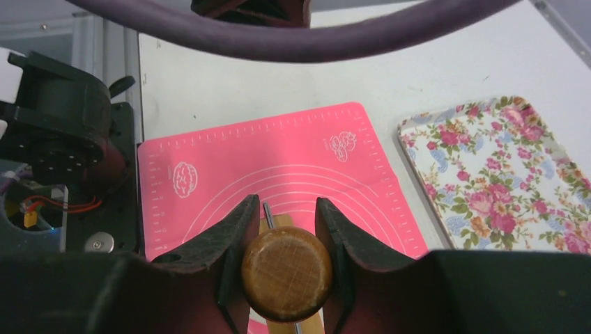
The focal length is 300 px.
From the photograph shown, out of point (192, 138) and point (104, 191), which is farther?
point (192, 138)

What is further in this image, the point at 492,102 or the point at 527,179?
the point at 492,102

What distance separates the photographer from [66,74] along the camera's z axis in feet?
0.80

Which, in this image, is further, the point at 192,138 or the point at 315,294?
the point at 192,138

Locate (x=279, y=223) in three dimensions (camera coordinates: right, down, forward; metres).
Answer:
(-0.015, 0.064, 0.345)

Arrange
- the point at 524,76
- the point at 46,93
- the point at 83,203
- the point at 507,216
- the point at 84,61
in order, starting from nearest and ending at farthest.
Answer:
1. the point at 46,93
2. the point at 83,203
3. the point at 507,216
4. the point at 84,61
5. the point at 524,76

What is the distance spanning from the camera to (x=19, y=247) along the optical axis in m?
0.31

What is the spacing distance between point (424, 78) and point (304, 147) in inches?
8.94

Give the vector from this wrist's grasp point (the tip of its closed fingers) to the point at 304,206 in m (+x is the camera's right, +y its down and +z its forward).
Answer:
(0.017, 0.029, 0.208)

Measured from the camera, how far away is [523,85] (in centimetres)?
46.9

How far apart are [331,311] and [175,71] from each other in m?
0.42

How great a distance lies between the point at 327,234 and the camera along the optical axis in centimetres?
10.0

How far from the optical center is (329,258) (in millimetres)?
92

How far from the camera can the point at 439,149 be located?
402 mm

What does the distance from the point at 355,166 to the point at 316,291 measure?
0.31 meters

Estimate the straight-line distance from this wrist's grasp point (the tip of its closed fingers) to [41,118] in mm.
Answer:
198

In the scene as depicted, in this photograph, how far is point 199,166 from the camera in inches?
14.59

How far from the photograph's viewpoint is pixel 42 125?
21.5cm

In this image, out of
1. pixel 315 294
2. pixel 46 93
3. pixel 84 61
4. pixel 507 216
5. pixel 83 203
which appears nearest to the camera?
pixel 315 294

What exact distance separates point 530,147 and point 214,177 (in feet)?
1.40

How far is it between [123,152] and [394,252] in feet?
1.17

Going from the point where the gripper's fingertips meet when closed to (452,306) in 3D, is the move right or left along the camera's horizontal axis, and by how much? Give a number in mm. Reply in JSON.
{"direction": "right", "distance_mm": 21}

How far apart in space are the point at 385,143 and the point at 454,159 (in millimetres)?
92

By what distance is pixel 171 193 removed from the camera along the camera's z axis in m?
0.35

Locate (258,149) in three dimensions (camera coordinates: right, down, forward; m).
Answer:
(-0.045, -0.021, 0.387)

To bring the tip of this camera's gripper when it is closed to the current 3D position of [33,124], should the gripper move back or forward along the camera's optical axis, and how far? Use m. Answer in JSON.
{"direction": "forward", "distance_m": 0.062}

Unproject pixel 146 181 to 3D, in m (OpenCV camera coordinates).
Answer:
(-0.174, 0.018, 0.357)
